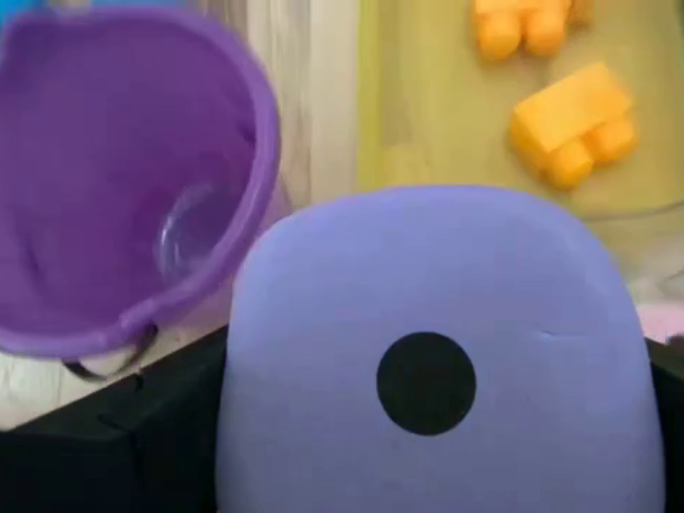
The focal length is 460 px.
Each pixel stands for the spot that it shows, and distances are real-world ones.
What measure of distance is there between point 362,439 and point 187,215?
0.956 feet

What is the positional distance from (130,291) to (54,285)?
1.80 inches

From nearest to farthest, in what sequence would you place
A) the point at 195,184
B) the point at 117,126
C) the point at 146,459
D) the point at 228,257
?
the point at 146,459 < the point at 228,257 < the point at 117,126 < the point at 195,184

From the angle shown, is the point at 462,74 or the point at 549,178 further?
the point at 462,74

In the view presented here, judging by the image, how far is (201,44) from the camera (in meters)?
0.23

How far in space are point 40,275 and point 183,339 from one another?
0.313 ft

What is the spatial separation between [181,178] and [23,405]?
0.622 feet

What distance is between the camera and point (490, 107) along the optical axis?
325mm

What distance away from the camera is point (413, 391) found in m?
0.07

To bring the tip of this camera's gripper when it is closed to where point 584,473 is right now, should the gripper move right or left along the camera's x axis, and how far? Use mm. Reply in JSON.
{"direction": "right", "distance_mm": 17}

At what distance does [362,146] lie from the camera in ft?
1.11

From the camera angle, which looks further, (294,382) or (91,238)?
(91,238)

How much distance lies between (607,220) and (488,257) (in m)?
0.26

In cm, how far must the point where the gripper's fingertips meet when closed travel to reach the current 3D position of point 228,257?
10.0

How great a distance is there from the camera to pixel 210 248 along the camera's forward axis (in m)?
0.33

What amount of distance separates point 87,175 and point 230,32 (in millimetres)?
131

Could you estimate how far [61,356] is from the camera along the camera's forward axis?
0.19 metres

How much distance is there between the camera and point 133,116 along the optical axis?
27.9 cm

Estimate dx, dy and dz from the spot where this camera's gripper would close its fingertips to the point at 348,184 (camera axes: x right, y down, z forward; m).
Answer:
(-0.015, -0.070, 0.224)

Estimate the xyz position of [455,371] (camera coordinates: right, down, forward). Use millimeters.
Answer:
(18, 18, 73)

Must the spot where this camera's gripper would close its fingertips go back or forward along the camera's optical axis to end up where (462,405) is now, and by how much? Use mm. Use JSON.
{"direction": "back", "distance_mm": 36}

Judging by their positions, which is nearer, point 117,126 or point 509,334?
point 509,334

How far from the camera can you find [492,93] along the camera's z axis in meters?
0.33

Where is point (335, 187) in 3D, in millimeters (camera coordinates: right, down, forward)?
(-4, -49, 333)

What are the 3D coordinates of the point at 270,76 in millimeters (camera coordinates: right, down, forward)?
(-56, -142, 371)

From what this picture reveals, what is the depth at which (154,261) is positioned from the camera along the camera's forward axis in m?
0.32

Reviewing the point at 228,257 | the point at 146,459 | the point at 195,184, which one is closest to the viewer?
the point at 146,459
